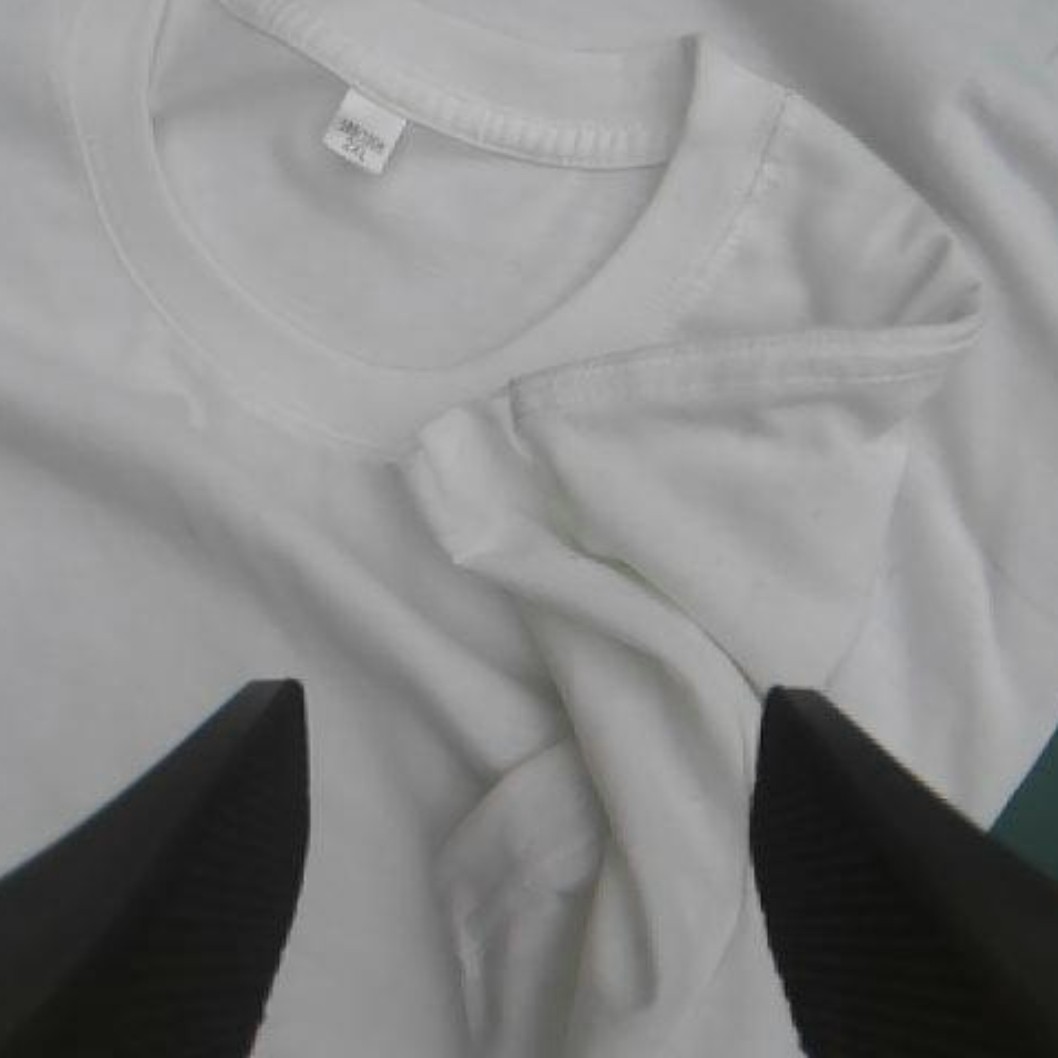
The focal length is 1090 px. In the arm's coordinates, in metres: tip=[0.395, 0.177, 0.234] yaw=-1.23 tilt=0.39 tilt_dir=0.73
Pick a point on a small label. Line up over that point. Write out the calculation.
Small label: at (367, 131)
Where the gripper would land: (607, 617)
Error right in the image ≈ -0.063 m
Error up in the image ≈ 0.115 m
Image right, in the arm's axes = (cos(yaw), sin(yaw)) = (cos(-1.23), sin(-1.23)) = (0.334, -0.942)
Image up, in the arm's axes = (-sin(yaw), cos(yaw)) = (0.942, 0.334)
Move = error right × image right + error up × image up = -0.063 × (0.334, -0.942) + 0.115 × (0.942, 0.334) = (0.087, 0.098) m
Target = tip + move = (0.395, 0.177) + (0.087, 0.098) = (0.482, 0.275) m
Distance to move = √(0.087² + 0.098²) = 0.131 m
Lined up to begin with (within 0.02 m)? 0.131 ≥ 0.02, so no
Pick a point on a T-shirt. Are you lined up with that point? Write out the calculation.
T-shirt: at (537, 375)
Where the gripper would land: (607, 617)
Error right in the image ≈ -0.018 m
Error up in the image ≈ 0.054 m
Image right, in the arm's axes = (cos(yaw), sin(yaw)) = (cos(-1.23), sin(-1.23)) = (0.334, -0.942)
Image up, in the arm's axes = (-sin(yaw), cos(yaw)) = (0.942, 0.334)
Move = error right × image right + error up × image up = -0.018 × (0.334, -0.942) + 0.054 × (0.942, 0.334) = (0.045, 0.035) m
Target = tip + move = (0.395, 0.177) + (0.045, 0.035) = (0.440, 0.212) m
Distance to move = √(0.045² + 0.035²) = 0.057 m
Lined up (within 0.02 m)? 0.057 ≥ 0.02, so no
